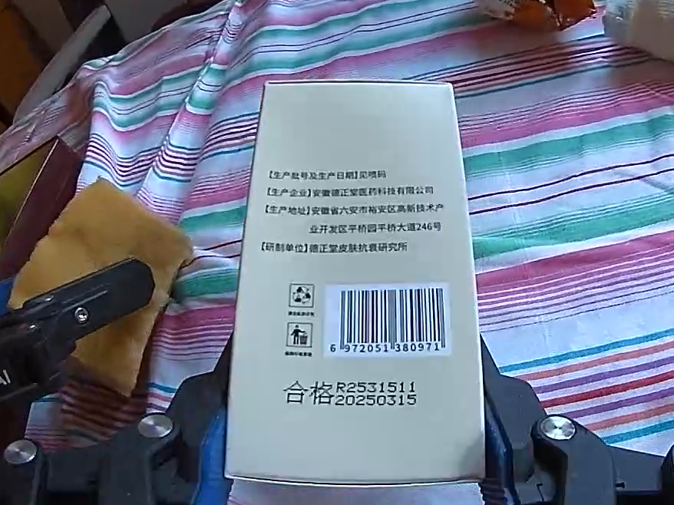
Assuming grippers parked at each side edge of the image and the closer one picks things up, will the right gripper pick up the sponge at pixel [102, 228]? no
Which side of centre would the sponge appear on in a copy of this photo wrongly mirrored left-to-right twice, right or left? left
